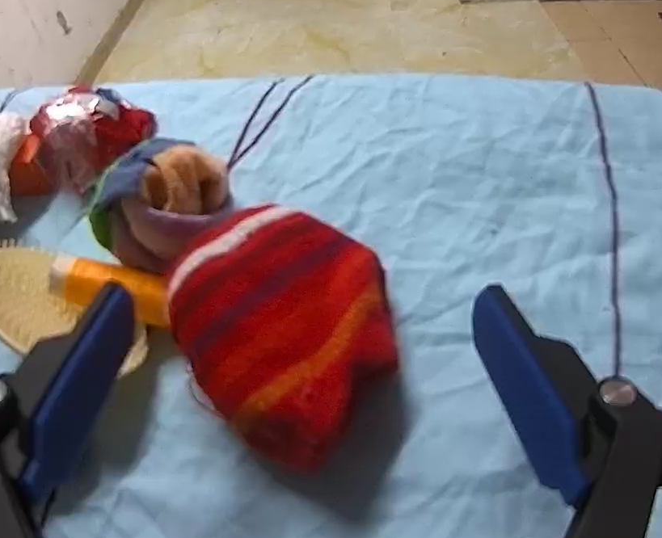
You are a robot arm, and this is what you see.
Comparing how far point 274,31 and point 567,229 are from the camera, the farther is point 274,31.
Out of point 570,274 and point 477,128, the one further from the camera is point 477,128.
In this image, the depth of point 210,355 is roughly 5.4in.
